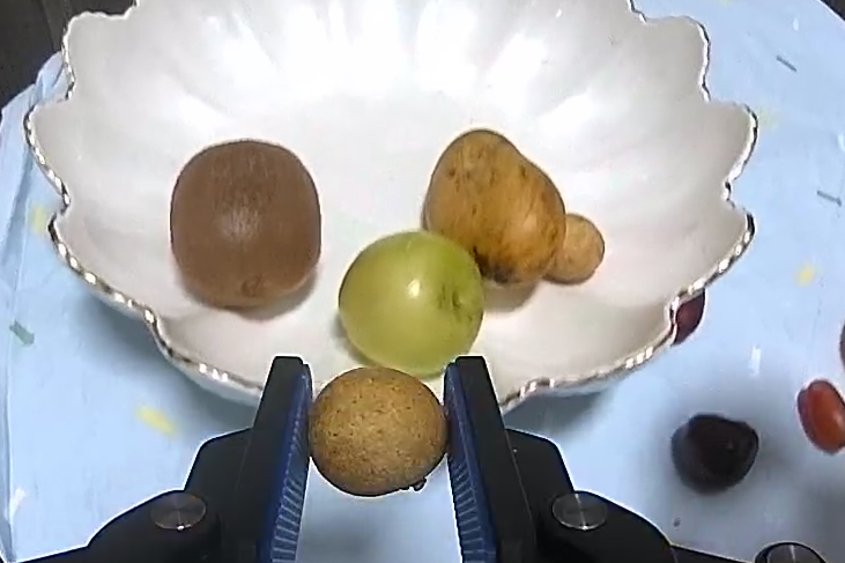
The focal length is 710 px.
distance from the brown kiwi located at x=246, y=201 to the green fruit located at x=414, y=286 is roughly 6 cm
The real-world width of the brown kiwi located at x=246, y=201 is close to 5 cm.
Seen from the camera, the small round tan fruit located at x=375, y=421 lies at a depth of 11 cm.
